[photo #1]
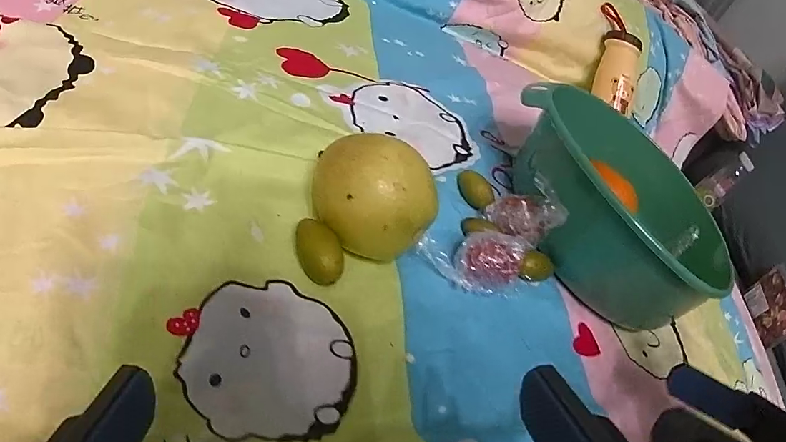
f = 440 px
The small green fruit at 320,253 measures 2.0 cm across.
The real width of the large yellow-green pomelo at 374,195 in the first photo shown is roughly 6.0 cm.
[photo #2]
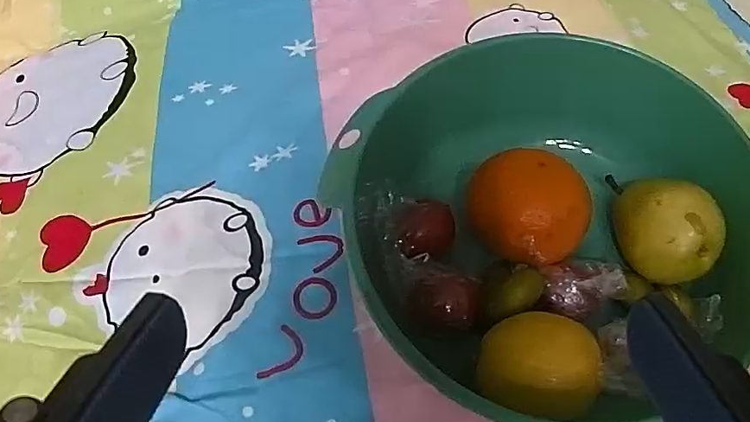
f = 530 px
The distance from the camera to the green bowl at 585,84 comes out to 28.9 cm.
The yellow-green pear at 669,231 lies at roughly 23.6 cm from the camera.
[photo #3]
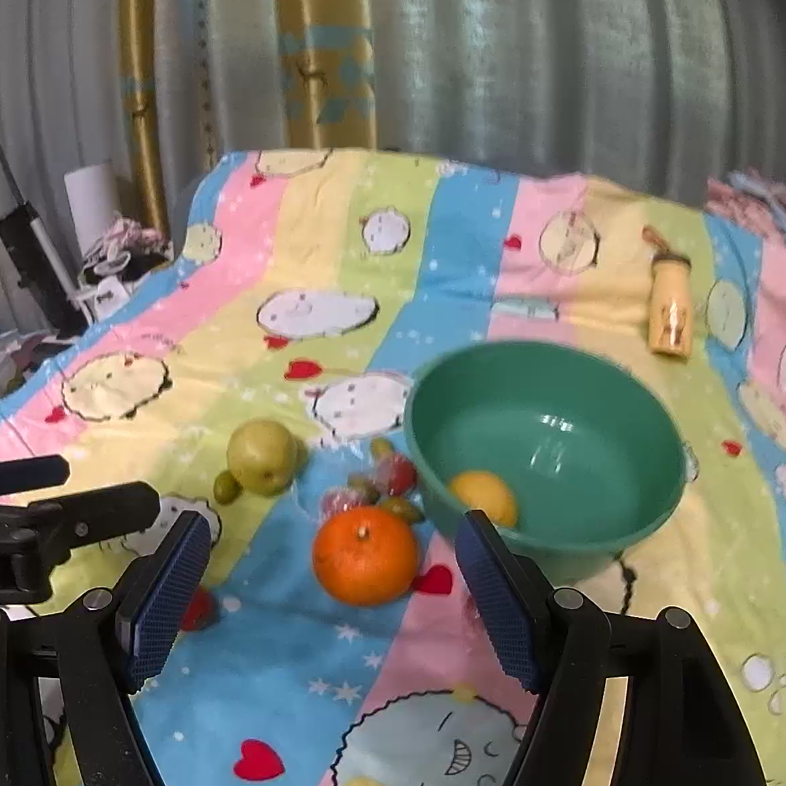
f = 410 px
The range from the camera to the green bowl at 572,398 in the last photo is 32.0 cm.
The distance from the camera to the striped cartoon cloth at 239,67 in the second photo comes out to 37.3 cm.
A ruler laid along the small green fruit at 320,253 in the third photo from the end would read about 3.2 cm.
